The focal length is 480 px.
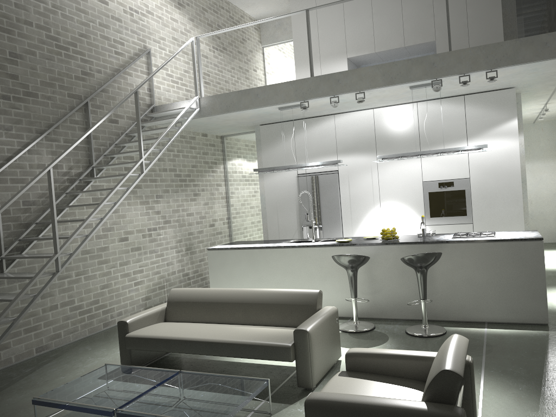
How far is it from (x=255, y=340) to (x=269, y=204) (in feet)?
15.5

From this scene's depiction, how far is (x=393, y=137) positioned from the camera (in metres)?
7.81

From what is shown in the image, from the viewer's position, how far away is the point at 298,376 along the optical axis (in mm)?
4075

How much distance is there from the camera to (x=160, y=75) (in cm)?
818

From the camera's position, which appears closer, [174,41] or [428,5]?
[174,41]

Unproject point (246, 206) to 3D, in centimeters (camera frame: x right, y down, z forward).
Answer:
(-64, -4, 974)

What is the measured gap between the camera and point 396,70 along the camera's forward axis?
6.28 meters

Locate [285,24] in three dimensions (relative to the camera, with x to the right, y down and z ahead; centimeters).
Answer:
(19, -444, 1160)

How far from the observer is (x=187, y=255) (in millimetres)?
8551

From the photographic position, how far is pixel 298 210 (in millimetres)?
8570

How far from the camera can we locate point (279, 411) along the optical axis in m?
3.72

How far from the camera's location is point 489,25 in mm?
9058

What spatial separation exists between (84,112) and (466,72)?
5.03 m

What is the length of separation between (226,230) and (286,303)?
5.20 metres

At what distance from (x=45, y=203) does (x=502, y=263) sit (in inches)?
217

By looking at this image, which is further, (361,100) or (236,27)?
(236,27)

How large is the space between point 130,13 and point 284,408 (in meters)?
6.44

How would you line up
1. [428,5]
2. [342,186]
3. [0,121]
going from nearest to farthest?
[0,121], [342,186], [428,5]

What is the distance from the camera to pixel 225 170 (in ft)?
32.5

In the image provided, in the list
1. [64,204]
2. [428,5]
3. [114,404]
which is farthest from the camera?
[428,5]

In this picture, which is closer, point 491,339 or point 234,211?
point 491,339

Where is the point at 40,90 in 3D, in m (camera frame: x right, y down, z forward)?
(-2.95, -1.46, 5.97)

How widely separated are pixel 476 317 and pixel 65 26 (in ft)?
21.0
